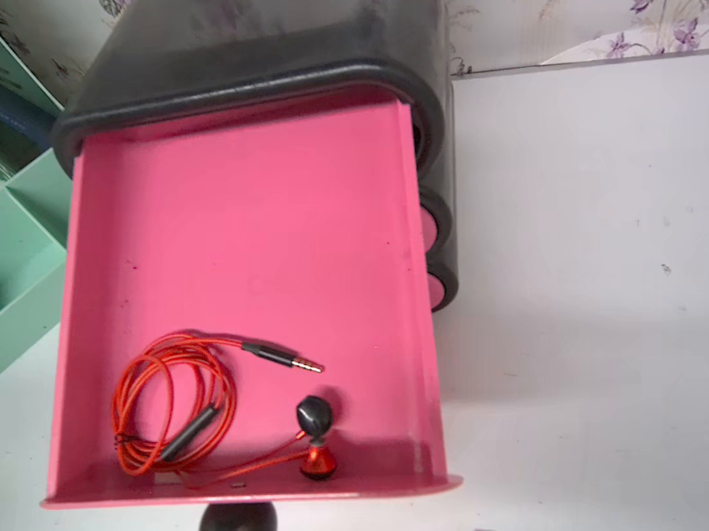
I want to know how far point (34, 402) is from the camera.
About 36.1 cm.
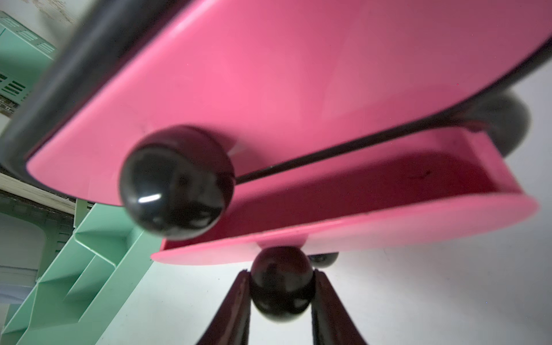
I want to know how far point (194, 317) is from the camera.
About 22.2 cm.
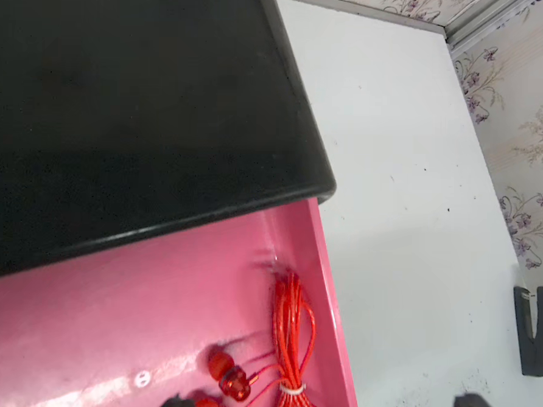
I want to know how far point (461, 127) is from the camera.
About 55.8 cm.
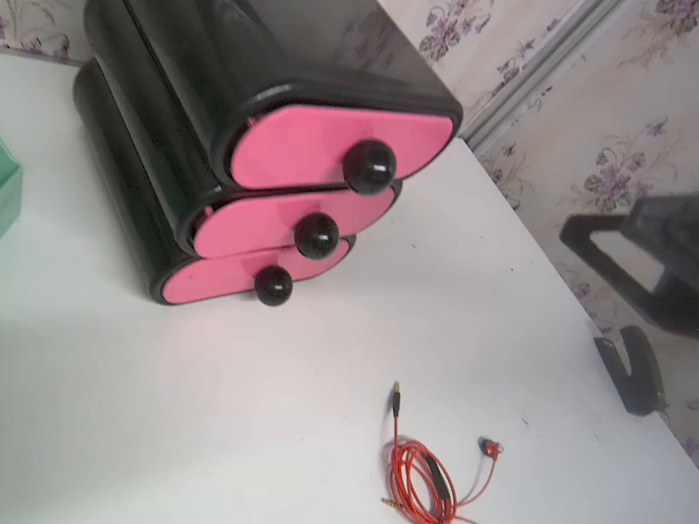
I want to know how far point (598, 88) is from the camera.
About 81.6 cm.
